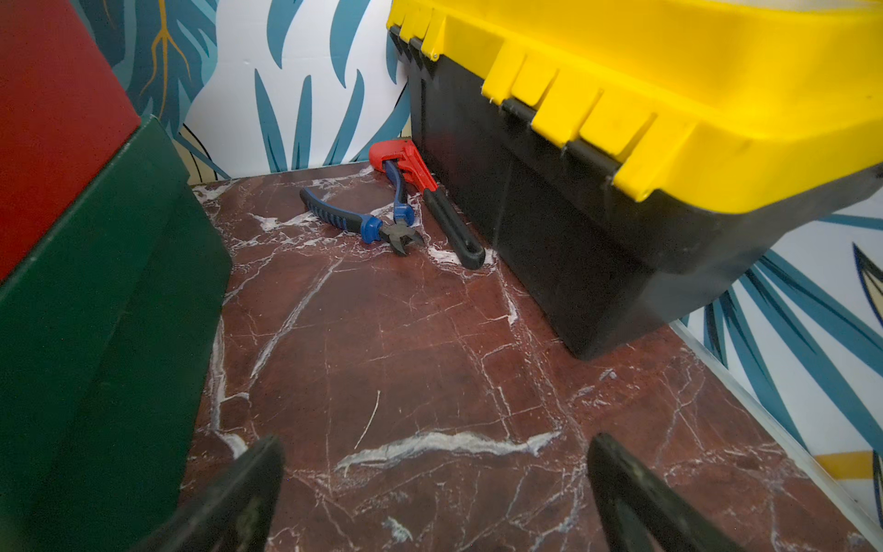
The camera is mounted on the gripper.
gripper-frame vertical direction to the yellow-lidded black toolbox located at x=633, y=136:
Up.
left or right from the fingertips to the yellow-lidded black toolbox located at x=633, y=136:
Right.
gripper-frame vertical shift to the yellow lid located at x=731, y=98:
9cm up.
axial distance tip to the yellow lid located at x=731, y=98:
5cm.
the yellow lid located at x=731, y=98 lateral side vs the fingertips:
Right.
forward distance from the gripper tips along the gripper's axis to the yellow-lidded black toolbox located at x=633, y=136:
7cm.
